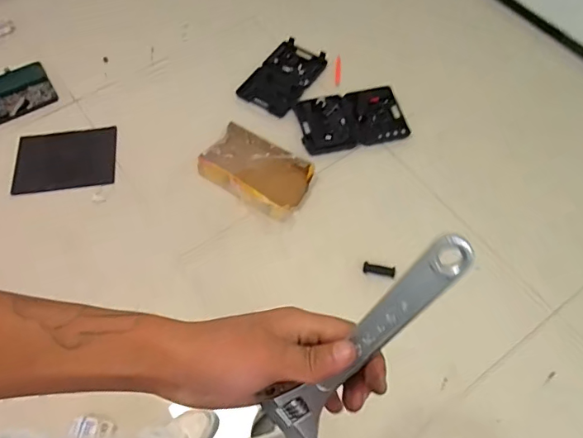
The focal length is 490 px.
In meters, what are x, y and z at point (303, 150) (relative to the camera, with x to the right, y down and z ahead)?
(0.042, -0.238, 1.694)

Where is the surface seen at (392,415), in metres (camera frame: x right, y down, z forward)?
(0.275, 0.533, 1.328)

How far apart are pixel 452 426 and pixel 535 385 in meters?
0.259

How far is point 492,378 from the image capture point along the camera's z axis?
4.340 ft

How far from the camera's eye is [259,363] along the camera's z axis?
0.922ft

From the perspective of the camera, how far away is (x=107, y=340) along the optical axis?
0.297 metres

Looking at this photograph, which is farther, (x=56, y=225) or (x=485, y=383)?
(x=56, y=225)

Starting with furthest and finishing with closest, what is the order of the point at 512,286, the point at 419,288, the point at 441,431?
the point at 512,286 > the point at 441,431 > the point at 419,288

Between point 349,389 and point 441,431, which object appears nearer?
point 349,389

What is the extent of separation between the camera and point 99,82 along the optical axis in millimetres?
1873

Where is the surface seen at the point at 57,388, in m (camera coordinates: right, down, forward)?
(-0.149, 0.108, 0.310)

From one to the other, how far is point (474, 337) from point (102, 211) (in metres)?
1.210

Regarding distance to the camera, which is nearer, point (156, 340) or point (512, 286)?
point (156, 340)

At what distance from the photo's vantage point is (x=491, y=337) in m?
1.394

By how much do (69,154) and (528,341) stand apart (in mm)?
1565

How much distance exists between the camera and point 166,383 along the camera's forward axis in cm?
29.8

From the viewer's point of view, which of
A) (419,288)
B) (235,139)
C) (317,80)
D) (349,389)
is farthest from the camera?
(317,80)

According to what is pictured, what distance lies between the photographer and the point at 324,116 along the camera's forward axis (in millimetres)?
1777

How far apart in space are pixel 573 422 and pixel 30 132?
1.900 metres

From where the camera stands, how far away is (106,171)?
63.98 inches

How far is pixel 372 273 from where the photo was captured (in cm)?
149.1

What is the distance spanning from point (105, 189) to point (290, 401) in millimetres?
1432

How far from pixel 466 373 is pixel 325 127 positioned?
36.45 inches
